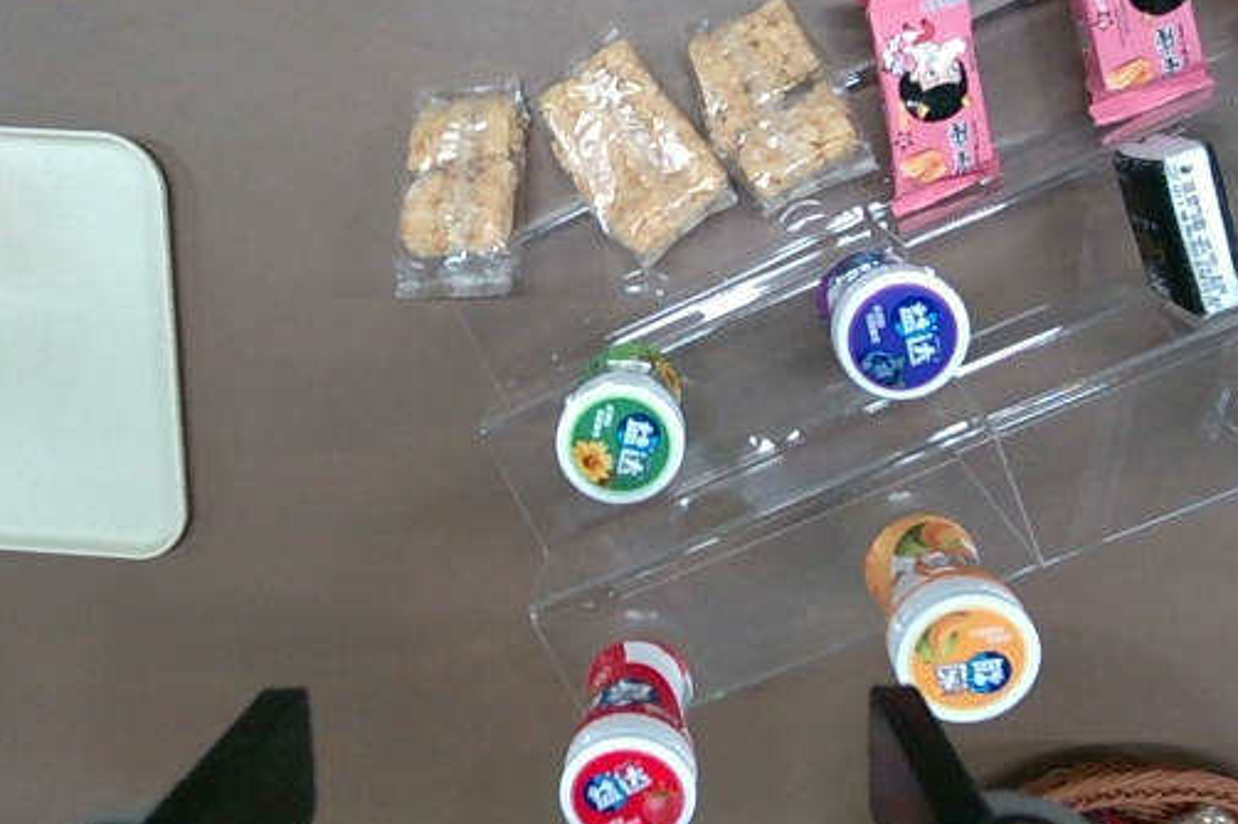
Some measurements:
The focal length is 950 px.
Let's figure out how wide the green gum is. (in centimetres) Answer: Something like 5.3 cm.
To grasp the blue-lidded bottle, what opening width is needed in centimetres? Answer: Something like 5.6 cm.
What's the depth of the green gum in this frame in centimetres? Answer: About 40.4 cm.
